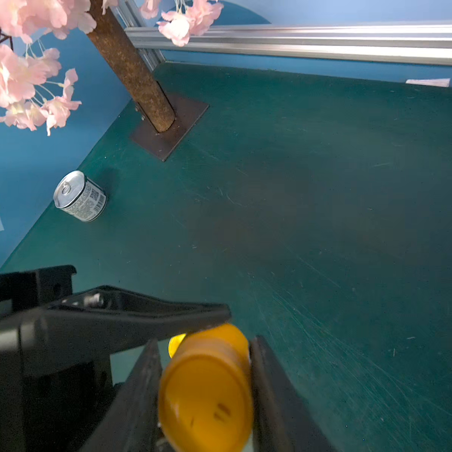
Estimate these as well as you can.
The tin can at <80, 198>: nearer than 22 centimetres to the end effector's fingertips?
no

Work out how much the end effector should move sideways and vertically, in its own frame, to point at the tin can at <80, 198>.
22.8 centimetres to the left / 10.3 centimetres down

